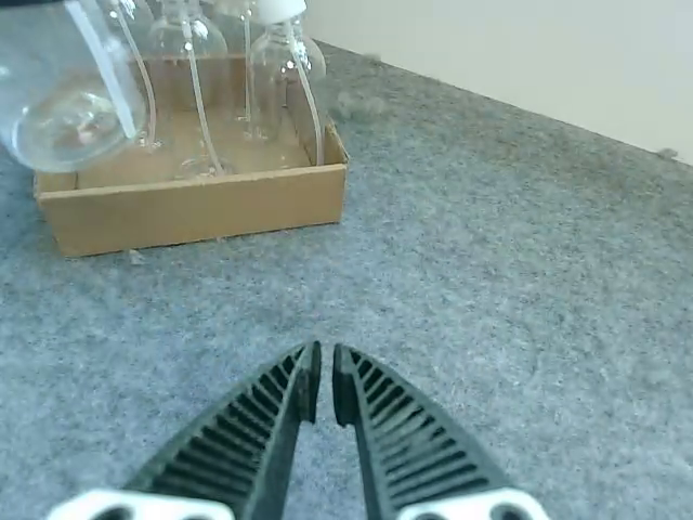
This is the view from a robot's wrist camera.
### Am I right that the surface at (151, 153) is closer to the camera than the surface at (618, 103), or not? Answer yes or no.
yes

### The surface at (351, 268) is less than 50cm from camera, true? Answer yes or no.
yes

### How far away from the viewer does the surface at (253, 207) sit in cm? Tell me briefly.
Around 26.2cm.

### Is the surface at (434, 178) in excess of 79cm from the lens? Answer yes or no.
no

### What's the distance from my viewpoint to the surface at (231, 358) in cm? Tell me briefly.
Roughly 22.4cm from the viewpoint.

